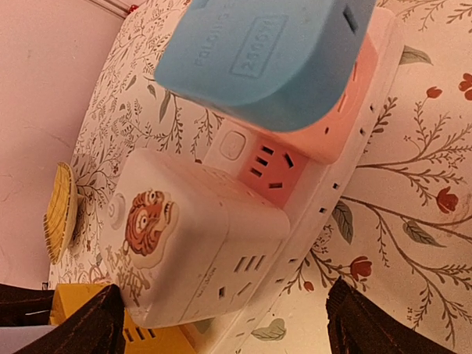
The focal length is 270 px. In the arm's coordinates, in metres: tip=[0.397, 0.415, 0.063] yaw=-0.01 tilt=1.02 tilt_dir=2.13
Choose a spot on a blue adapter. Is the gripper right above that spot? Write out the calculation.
Blue adapter: pixel (262, 51)
Going straight down, the gripper lands at: (226, 301)
Offset right in the picture ≈ 0.051 m
Offset up in the picture ≈ 0.054 m
Picture right, in the arm's axes = (cos(yaw), sin(yaw)) = (cos(-0.01), sin(-0.01)) = (1.000, -0.010)
Picture up, in the arm's axes = (-sin(yaw), cos(yaw)) = (0.010, 1.000)
Move = offset right · picture right + offset up · picture up = 0.051 · (1.000, -0.010) + 0.054 · (0.010, 1.000) = (0.052, 0.053) m
Target = tip + move = (0.397, 0.415) + (0.052, 0.053) = (0.449, 0.468) m
Length of the move = √(0.052² + 0.053²) = 0.074 m
Lined up (within 0.02 m)? 0.074 ≥ 0.02, so no
